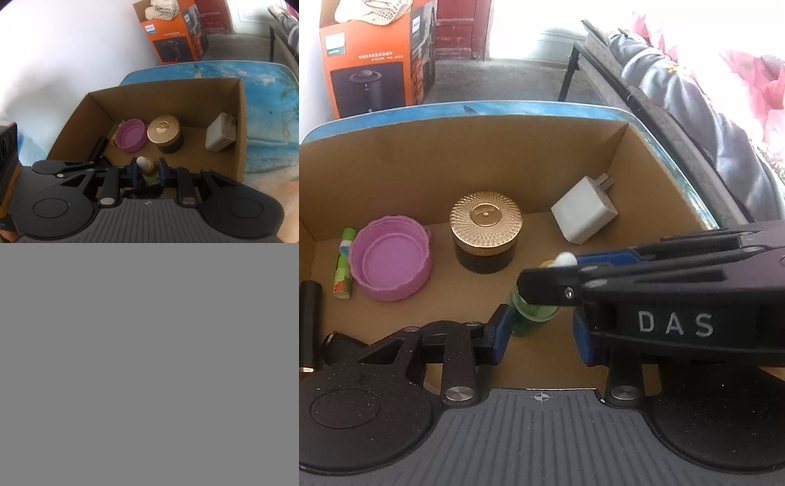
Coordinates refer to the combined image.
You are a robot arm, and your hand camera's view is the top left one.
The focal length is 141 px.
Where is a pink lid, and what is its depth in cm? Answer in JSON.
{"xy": [131, 137], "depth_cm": 29.4}
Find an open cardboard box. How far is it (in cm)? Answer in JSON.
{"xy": [241, 131], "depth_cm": 10.3}
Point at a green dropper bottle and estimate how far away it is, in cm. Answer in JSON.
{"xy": [149, 171], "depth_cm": 13.1}
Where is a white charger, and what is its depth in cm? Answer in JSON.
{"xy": [220, 132], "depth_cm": 17.1}
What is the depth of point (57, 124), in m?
0.751
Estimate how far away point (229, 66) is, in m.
0.307
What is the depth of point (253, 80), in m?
0.248
